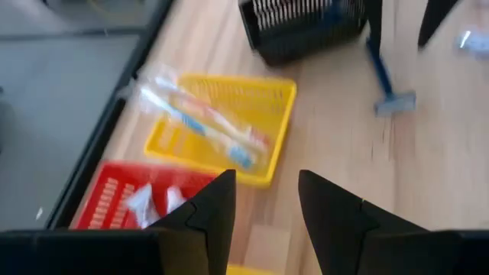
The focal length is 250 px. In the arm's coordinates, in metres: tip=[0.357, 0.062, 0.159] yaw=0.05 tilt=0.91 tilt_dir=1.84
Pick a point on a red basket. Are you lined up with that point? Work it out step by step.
Red basket: pixel (115, 194)
Where the gripper would land, going straight down: (303, 239)
Offset right in the picture ≈ -0.212 m
Offset up in the picture ≈ 0.055 m
Picture right, in the arm's axes = (cos(yaw), sin(yaw)) = (cos(0.05), sin(0.05)) = (0.999, 0.050)
Picture up, in the arm's axes = (-sin(yaw), cos(yaw)) = (-0.050, 0.999)
Move = offset right × picture right + offset up × picture up = -0.212 × (0.999, 0.050) + 0.055 × (-0.050, 0.999) = (-0.215, 0.044) m
Target = tip + move = (0.357, 0.062) + (-0.215, 0.044) = (0.142, 0.106) m
Distance to move = √((-0.215)² + 0.044²) = 0.219 m
Lined up (within 0.02 m)? 0.219 ≥ 0.02, so no
